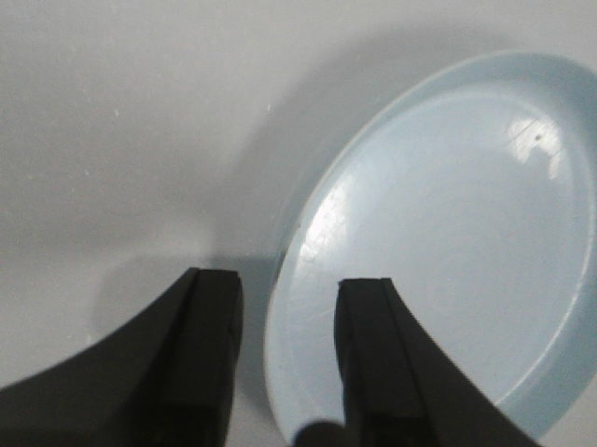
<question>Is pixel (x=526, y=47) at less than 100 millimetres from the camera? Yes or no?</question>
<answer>no</answer>
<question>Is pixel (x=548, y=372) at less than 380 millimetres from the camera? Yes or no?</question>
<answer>yes</answer>
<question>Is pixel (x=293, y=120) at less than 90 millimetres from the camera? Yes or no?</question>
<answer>no</answer>
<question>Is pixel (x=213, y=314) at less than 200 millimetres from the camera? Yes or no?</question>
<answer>yes</answer>
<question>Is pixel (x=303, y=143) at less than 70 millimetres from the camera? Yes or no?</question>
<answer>no</answer>
